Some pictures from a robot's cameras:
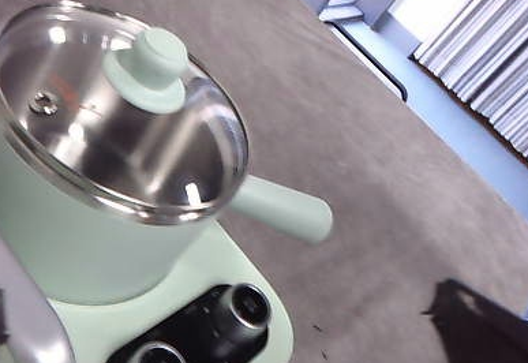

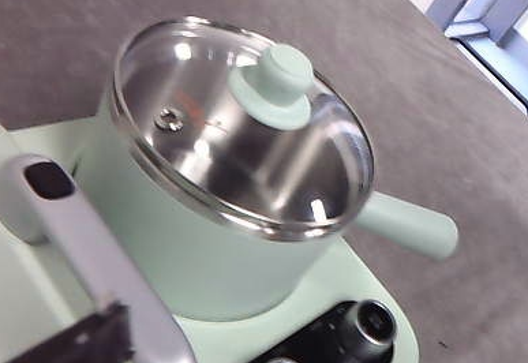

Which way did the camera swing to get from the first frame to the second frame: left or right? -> Left.
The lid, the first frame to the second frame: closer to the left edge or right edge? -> Right edge.
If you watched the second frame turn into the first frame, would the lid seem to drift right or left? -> Left.
